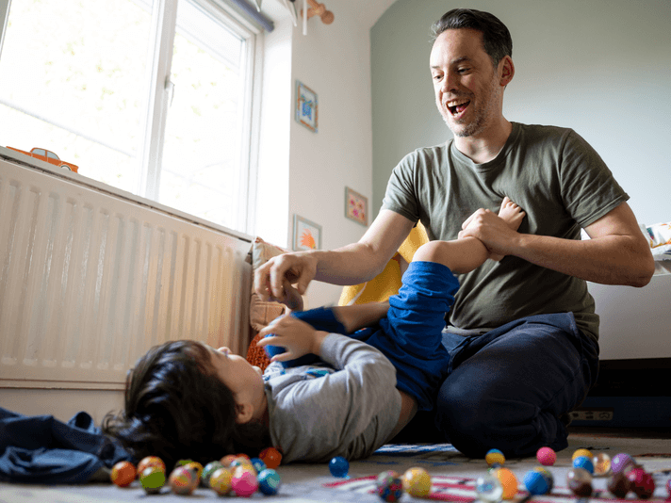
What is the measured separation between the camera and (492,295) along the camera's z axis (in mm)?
1305

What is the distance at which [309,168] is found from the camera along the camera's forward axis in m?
3.17

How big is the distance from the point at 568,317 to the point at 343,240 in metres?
2.26

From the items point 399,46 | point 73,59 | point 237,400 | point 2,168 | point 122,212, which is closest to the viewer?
point 237,400

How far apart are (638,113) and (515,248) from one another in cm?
231

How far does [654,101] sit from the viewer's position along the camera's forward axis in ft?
9.60

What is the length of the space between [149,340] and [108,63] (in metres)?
1.27

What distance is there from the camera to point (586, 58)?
3149mm

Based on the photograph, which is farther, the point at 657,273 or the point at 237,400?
the point at 657,273

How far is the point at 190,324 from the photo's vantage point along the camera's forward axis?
83.8 inches

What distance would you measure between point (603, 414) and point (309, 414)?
195 centimetres

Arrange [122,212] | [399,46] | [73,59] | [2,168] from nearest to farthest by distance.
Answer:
[2,168]
[122,212]
[73,59]
[399,46]

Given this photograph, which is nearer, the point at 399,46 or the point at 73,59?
the point at 73,59

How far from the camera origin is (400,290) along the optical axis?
3.54ft

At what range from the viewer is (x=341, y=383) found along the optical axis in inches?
33.8

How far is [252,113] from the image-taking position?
318 centimetres

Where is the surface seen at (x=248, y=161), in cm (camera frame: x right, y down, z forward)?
(-50, -52, 312)

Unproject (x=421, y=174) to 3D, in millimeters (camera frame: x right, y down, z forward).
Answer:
(236, -211, 1499)

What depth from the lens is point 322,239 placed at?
10.5 feet

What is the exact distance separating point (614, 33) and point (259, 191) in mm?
2194

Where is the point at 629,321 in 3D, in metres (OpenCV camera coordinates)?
(1.11, 0.26, 2.07)

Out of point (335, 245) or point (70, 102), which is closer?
point (70, 102)

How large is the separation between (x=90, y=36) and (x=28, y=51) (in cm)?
34
